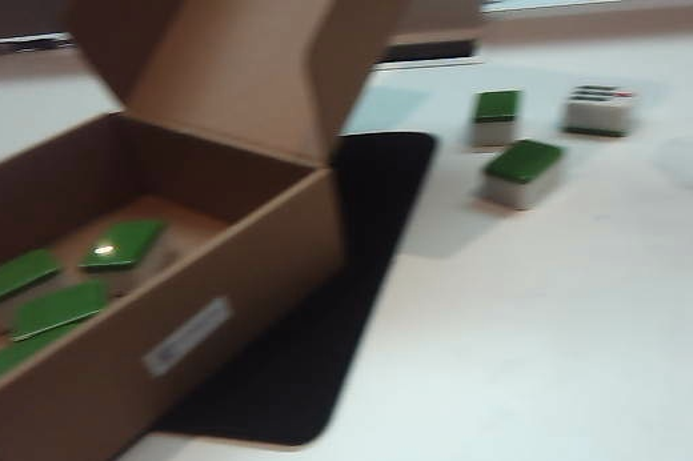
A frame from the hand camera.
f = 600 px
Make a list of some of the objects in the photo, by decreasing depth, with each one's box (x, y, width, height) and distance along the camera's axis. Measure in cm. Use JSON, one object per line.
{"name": "green and white tile", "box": [472, 91, 49, 56], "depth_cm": 41.8}
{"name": "green and white tile", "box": [564, 85, 72, 52], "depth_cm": 40.4}
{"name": "green and white tile", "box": [481, 140, 83, 69], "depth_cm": 35.4}
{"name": "black mouse pad", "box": [155, 132, 281, 313], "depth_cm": 27.5}

